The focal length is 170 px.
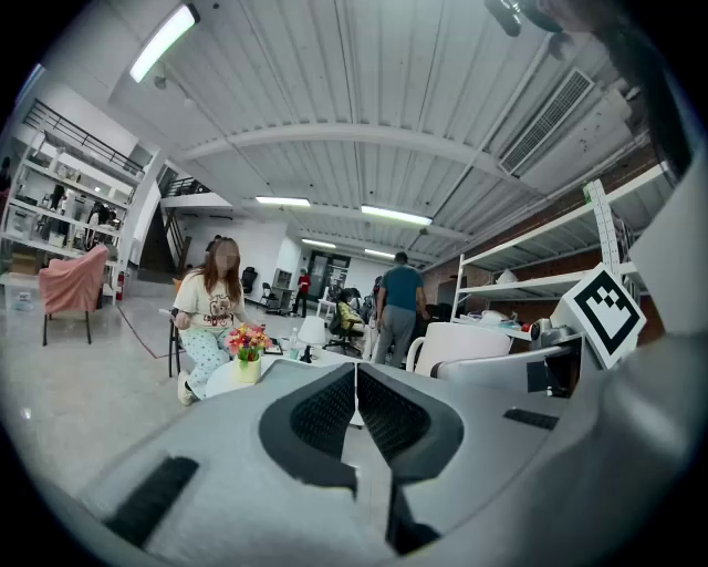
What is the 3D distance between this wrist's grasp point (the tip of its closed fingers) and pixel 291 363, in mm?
722

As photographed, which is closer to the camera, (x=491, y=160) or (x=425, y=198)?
(x=491, y=160)

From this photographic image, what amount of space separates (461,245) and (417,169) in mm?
2530

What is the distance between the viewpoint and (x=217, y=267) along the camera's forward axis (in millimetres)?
935

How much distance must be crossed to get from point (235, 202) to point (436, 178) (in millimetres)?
4746

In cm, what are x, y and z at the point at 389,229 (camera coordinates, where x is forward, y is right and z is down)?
(423.3, 94.5, -139.6)

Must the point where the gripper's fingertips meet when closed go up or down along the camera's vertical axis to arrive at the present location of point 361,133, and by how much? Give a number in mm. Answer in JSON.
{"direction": "up", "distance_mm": 1660}

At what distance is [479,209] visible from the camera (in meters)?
2.382

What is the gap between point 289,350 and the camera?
127.4 centimetres

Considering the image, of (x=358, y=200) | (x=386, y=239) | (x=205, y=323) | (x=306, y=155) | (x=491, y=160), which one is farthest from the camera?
(x=386, y=239)

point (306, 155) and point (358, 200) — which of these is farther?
point (358, 200)

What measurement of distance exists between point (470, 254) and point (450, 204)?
4.423 ft

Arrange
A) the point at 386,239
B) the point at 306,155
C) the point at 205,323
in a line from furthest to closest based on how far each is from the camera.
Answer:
the point at 386,239 > the point at 306,155 > the point at 205,323

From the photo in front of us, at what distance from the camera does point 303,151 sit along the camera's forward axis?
2.064 metres

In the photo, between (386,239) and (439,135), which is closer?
(439,135)

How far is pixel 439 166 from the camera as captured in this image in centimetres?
183.5

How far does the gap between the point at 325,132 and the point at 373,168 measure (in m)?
0.959

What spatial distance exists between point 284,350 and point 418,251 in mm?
5056

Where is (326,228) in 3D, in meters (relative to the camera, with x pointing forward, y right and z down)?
(5.112, -0.859, -1.715)

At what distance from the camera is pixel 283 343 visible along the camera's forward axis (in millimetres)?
1331

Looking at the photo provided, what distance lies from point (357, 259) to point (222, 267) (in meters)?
4.487

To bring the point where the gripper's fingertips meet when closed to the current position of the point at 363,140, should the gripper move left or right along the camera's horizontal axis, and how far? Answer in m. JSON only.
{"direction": "right", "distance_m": 0.096}

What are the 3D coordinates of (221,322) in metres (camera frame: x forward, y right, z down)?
(0.969, -0.918, 0.279)

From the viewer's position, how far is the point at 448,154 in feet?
4.564

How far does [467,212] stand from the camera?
2.574 meters

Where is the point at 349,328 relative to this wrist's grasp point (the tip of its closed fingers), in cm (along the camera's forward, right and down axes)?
(254.7, -8.9, 68.9)

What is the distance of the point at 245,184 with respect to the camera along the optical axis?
3.132 m
